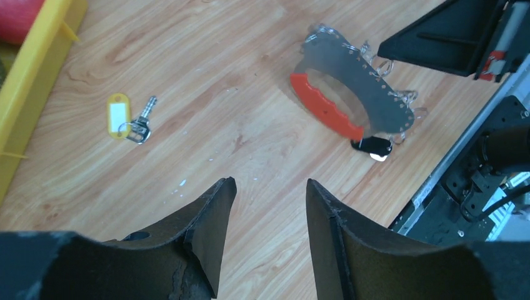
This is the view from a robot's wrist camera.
Would tapping the yellow tray near (38, 82) from the right move it closer to the middle of the image?
no
If the camera rolled a half turn around its lens axis, which side of the image would the yellow tag near (117, 114) be on, left or right?
right
Which direction of camera yaw, right or left, would take the yellow tray near (38, 82) farther from the middle of the image?
right
